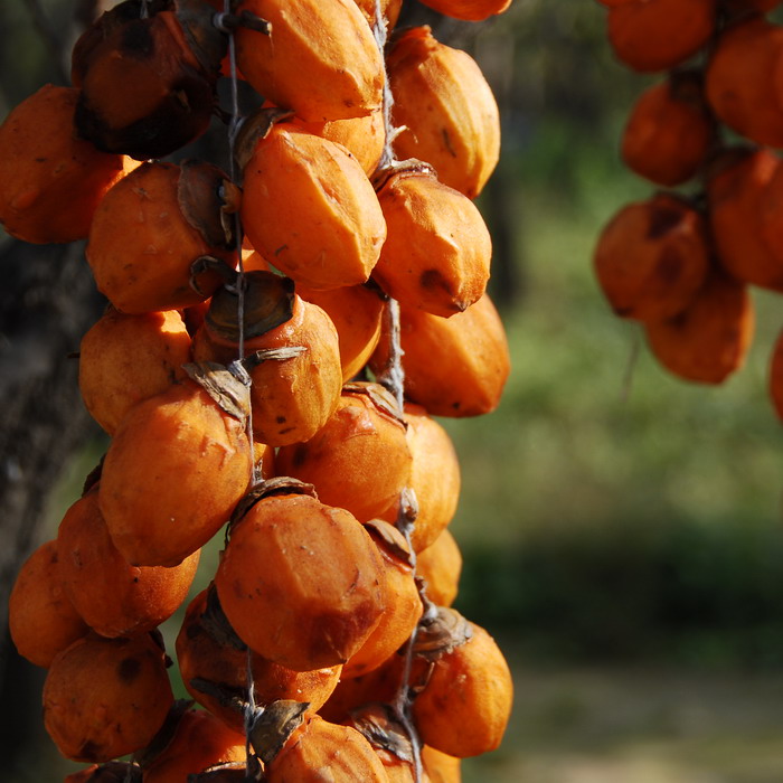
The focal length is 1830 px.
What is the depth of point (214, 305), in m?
0.648
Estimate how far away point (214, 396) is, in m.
0.626
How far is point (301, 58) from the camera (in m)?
0.654
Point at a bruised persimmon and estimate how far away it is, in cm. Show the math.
Position in the image: (172, 474)
Edge pixels: (132, 564), (226, 374)
Apparent size = sqrt((226 - 132)^2 + (564 - 374)^2) = 212 px
True size: about 7.2 cm
Depth = focal length * true size / apparent size = 1830 * 7.2 / 212 = 62.2 cm
